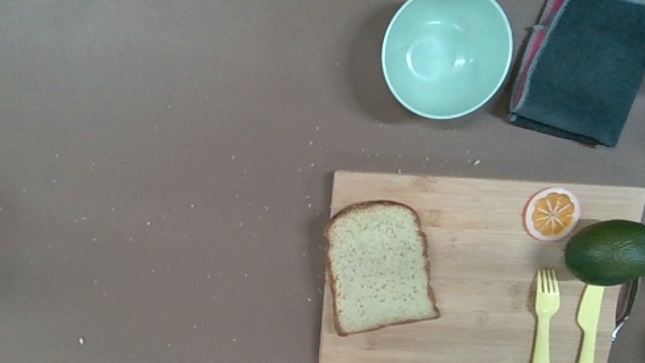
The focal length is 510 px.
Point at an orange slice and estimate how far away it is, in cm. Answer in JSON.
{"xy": [553, 209], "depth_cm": 53.5}
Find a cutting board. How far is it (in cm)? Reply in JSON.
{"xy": [486, 260], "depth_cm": 55.8}
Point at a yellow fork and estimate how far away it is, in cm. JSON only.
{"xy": [546, 301], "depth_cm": 55.4}
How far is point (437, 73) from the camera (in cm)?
51.2
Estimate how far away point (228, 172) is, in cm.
56.3
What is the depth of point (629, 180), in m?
0.54
